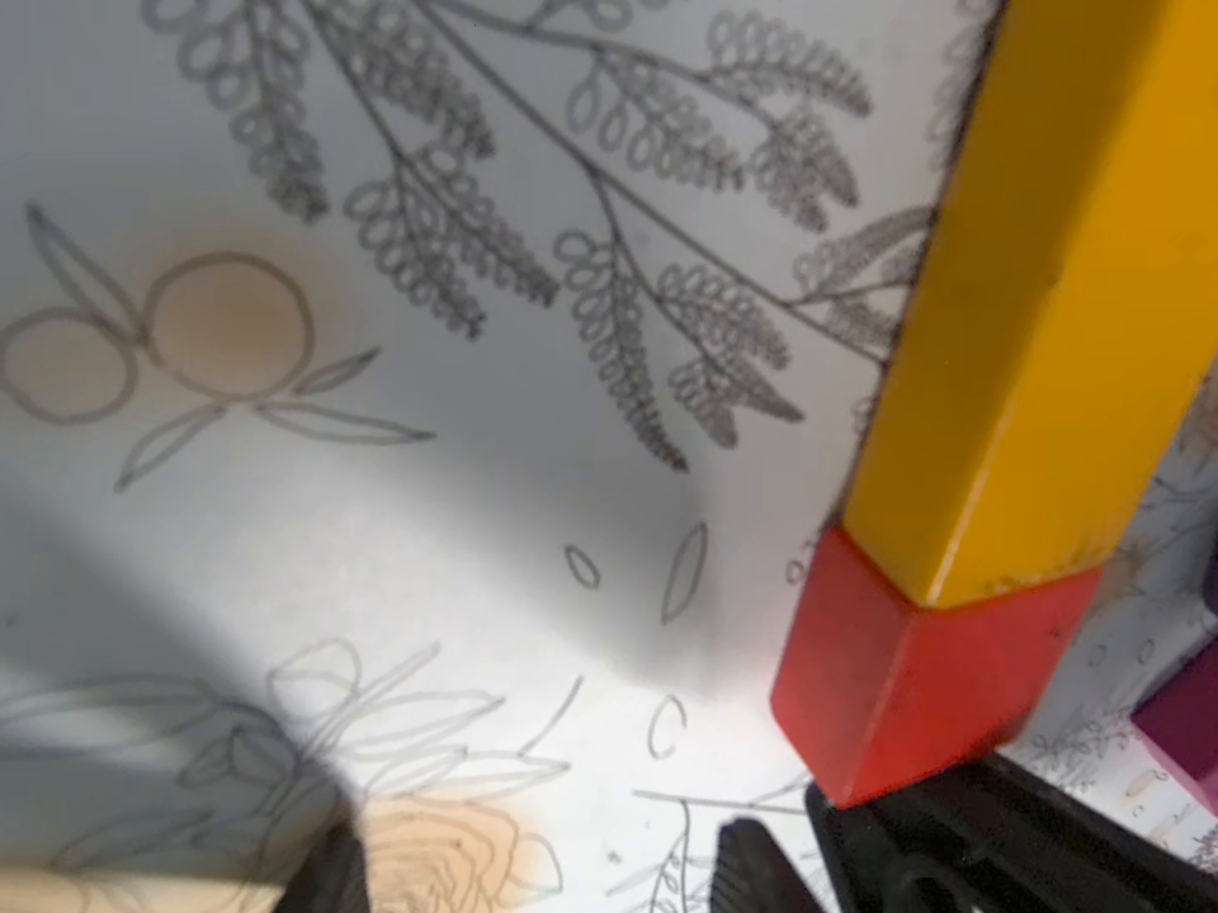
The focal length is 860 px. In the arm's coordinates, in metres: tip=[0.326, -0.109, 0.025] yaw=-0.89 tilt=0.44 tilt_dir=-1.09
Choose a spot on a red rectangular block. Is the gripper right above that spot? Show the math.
Red rectangular block: at (902, 689)
Spot straight below the gripper: (503, 798)
Offset right in the image ≈ 0.041 m
Offset up in the image ≈ 0.016 m
Image right, in the arm's axes = (cos(yaw), sin(yaw)) = (cos(-0.89), sin(-0.89)) = (0.629, -0.777)
Image up, in the arm's axes = (-sin(yaw), cos(yaw)) = (0.777, 0.629)
Move = offset right × image right + offset up × image up = 0.041 × (0.629, -0.777) + 0.016 × (0.777, 0.629) = (0.038, -0.022) m
Target = tip + move = (0.326, -0.109) + (0.038, -0.022) = (0.364, -0.131) m
Length of the move = √(0.038² + (-0.022)²) = 0.044 m
Lined up (within 0.02 m)? 0.044 ≥ 0.02, so no
